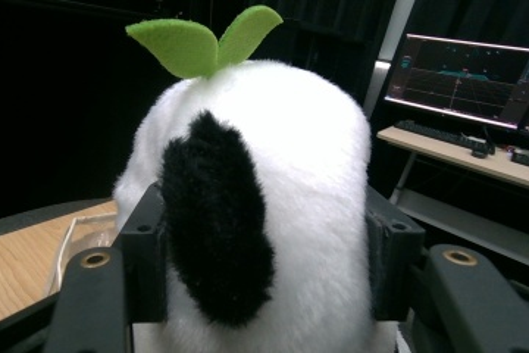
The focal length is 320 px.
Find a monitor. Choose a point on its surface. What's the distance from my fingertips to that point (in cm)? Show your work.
Where the fingertips would meet: at (253, 195), depth ~ 11.2 cm
Monitor: at (470, 81), depth ~ 147.2 cm
Forward = object depth - fingertip depth = 147.2 - 11.2 = 136.0 cm
Right of the fingertips ~ 111.7 cm
Down from the fingertips ~ -44.7 cm
Total distance = sqrt(forward**2 + right**2 + down**2) = sqrt(136.0**2 + 111.7**2 + (-44.7)**2) = 181.6 cm
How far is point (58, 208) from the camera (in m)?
1.56
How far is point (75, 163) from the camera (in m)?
1.52
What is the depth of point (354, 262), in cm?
7.3
